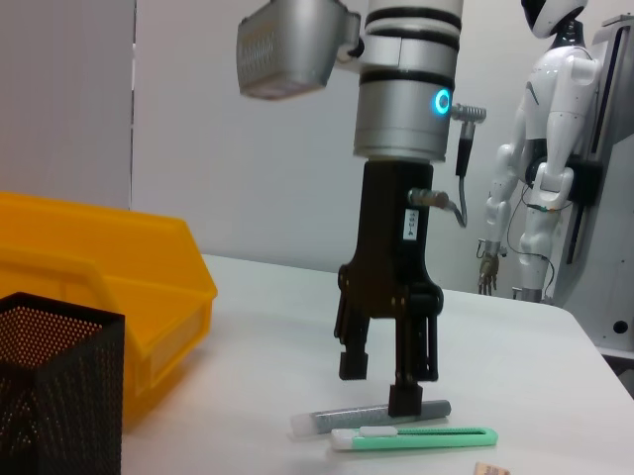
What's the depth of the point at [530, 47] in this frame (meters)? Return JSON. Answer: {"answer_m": 2.124}
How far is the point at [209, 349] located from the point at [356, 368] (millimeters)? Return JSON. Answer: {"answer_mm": 189}
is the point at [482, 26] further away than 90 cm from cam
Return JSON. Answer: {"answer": true}
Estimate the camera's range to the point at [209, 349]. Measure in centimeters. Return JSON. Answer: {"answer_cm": 55.0}
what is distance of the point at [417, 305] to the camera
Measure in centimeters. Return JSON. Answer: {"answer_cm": 34.9}
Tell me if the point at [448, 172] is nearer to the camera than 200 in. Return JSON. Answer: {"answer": true}
